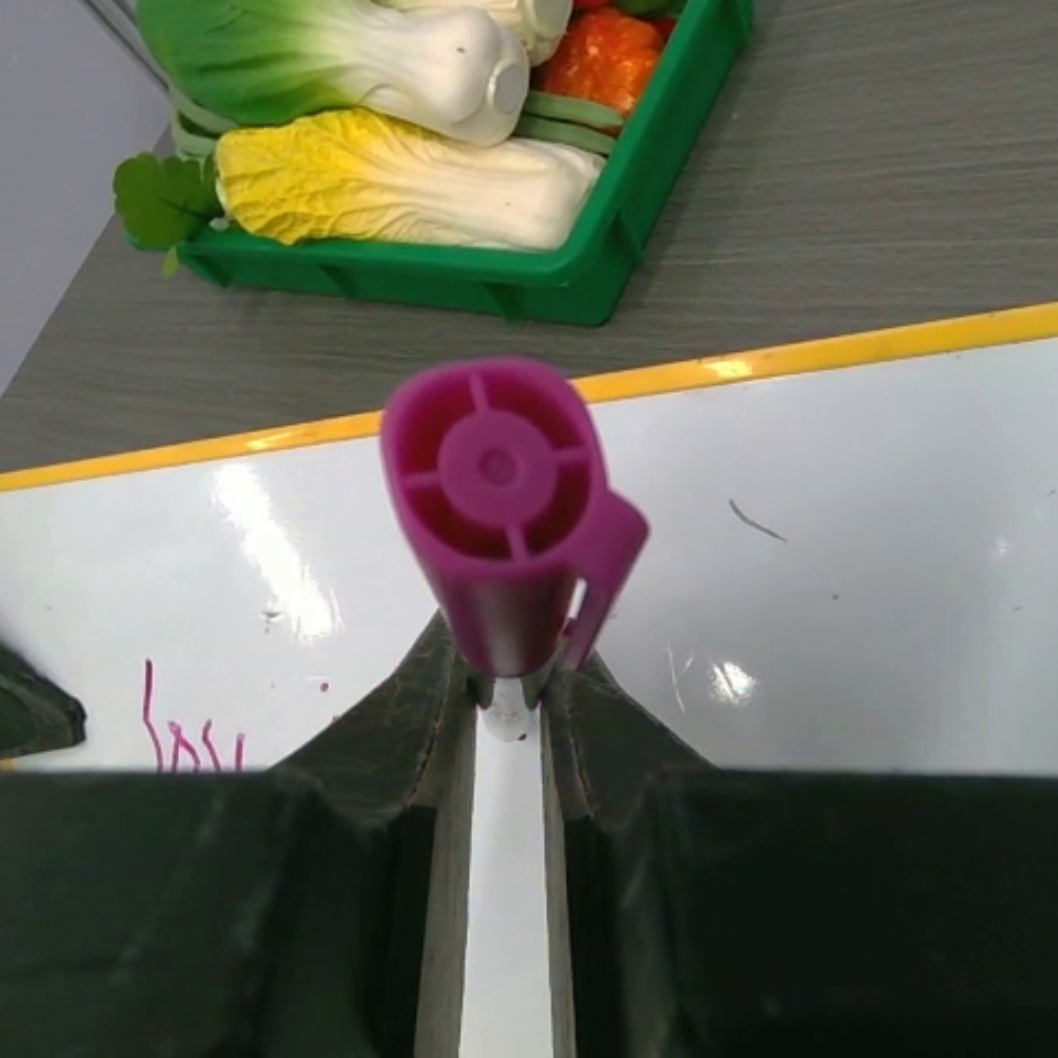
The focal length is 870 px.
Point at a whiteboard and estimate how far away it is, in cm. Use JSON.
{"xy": [926, 560], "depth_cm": 15.5}
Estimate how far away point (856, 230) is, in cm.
38.9
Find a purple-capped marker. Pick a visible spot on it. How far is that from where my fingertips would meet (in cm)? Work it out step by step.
Where the fingertips would meet: pixel (509, 632), depth ≈ 14.9 cm
Purple-capped marker: pixel (510, 512), depth ≈ 4.9 cm
Forward = object depth - fingertip depth = 4.9 - 14.9 = -10.0 cm
Right of the fingertips ≈ 0.2 cm
Down from the fingertips ≈ -1.9 cm
Total distance = √(forward² + right² + down²) = √((-10.0)² + 0.2² + (-1.9)²) = 10.2 cm
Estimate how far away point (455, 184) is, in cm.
41.2
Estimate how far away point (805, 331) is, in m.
0.378
